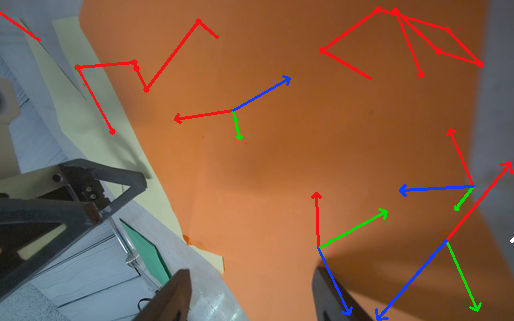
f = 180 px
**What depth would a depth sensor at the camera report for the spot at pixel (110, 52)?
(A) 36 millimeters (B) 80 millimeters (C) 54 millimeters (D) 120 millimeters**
D

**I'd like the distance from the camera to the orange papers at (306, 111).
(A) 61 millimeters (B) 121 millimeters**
A

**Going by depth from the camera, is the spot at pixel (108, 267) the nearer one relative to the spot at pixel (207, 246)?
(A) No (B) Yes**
A

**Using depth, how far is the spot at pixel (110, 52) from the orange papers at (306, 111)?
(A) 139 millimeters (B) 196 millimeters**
A

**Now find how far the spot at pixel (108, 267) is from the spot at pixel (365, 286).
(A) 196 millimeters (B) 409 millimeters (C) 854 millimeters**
C

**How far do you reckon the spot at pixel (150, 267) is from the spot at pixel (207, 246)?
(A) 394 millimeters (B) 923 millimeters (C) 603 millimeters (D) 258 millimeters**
A

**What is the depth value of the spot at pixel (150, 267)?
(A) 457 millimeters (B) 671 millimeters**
A

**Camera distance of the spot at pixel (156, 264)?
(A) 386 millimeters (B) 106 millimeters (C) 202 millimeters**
A

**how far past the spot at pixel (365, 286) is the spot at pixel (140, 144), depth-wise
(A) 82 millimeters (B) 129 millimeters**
A

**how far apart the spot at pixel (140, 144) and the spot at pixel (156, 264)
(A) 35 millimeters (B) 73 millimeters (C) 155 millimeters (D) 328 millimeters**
D

